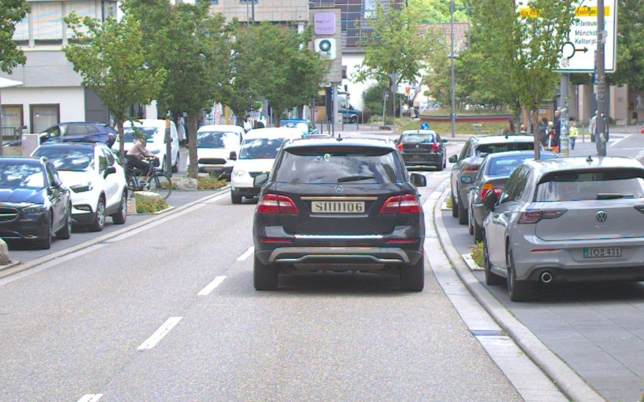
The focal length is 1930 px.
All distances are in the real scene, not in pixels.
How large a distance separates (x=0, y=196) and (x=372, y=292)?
10.6m

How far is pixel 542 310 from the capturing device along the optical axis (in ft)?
61.3

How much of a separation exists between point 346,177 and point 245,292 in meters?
1.85

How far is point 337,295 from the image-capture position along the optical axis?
833 inches

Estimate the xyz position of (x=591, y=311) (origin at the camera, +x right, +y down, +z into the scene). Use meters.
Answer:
(2.60, 1.06, 18.64)

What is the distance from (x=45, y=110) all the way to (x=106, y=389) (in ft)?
219

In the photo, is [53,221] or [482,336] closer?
[482,336]

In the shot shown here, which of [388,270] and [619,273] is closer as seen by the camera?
[619,273]

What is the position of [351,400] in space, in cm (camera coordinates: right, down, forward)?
(18, 124, 1206)

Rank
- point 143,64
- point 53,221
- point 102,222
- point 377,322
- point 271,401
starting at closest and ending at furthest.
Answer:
point 271,401, point 377,322, point 53,221, point 102,222, point 143,64

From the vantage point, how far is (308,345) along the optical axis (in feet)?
51.8

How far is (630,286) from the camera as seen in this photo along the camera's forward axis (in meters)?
19.1

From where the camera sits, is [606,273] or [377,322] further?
[606,273]

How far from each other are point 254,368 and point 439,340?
290 centimetres

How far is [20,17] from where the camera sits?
26.1 metres

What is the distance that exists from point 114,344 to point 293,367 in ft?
8.30

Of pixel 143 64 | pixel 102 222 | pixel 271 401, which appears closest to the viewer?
pixel 271 401

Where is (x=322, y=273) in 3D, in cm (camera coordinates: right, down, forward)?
(1, 80, 2139)

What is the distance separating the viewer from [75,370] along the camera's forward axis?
1398 centimetres

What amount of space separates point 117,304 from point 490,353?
582 centimetres

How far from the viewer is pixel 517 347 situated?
1578 cm

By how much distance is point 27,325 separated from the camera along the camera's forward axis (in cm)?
1788

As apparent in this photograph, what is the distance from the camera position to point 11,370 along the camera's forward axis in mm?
14163
